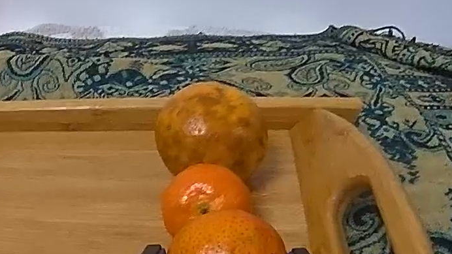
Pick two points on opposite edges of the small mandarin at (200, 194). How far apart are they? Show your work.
Actual size: about 3.5 cm
Edge pixels: (160, 208), (242, 181)
Size in pixels = sqrt((242 - 160)^2 + (208 - 181)^2) = 86 px
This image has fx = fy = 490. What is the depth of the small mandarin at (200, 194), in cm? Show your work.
Depth = focal length * actual size / size in pixels = 490 * 3.5 / 86 = 19.9 cm
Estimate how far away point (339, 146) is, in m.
0.230
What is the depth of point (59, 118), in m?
0.280
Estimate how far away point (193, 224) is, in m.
0.136
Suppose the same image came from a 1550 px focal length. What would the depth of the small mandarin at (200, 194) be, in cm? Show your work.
Depth = focal length * actual size / size in pixels = 1550 * 3.5 / 86 = 63.1 cm
